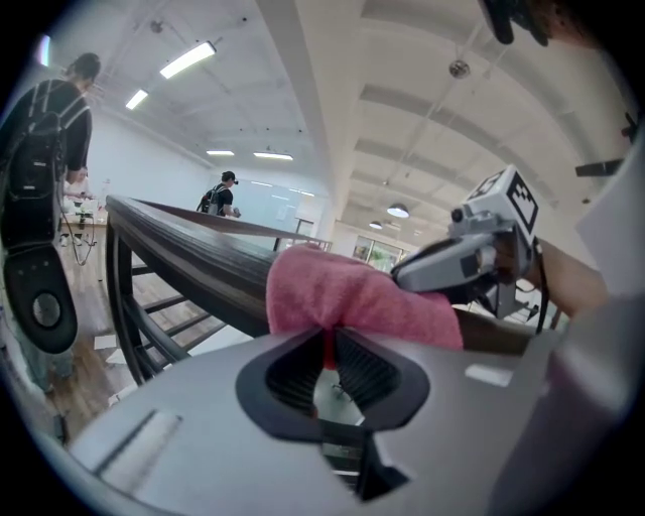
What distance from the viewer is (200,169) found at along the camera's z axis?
438.8cm

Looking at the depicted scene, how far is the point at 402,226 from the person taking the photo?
6.000m

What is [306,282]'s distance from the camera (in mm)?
117

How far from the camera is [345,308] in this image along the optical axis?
0.370ft

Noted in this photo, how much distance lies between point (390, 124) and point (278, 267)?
12.040ft

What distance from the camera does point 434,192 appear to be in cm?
401.6

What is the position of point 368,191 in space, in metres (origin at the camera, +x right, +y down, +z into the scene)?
(1.637, -2.203, 5.395)

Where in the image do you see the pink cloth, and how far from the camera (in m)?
[354,297], 0.115 m

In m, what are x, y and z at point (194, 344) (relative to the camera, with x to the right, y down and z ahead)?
(-0.749, 0.537, 0.637)

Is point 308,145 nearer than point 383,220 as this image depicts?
Yes

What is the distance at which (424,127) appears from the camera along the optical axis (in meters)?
2.108

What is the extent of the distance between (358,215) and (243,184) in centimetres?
473.5

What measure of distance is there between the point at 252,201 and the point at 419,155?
502.4 cm

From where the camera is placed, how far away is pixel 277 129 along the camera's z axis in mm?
3382

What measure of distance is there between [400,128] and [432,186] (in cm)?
224.1

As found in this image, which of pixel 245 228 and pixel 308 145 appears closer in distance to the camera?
pixel 245 228

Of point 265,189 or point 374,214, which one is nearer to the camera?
point 265,189

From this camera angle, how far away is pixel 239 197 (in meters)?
4.749
